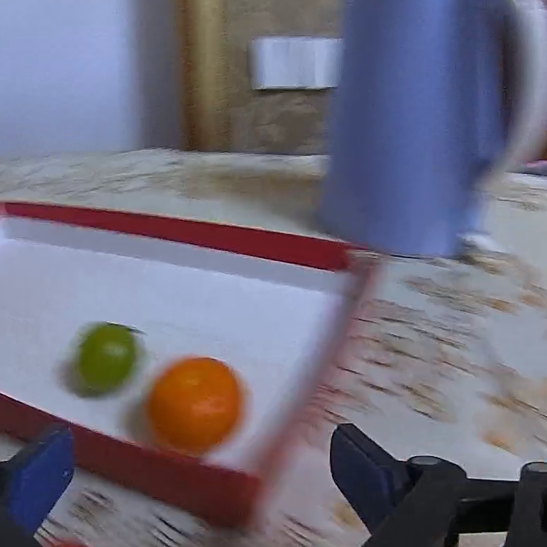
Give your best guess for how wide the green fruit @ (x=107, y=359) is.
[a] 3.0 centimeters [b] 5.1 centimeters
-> a
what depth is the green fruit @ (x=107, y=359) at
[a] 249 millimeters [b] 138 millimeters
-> a
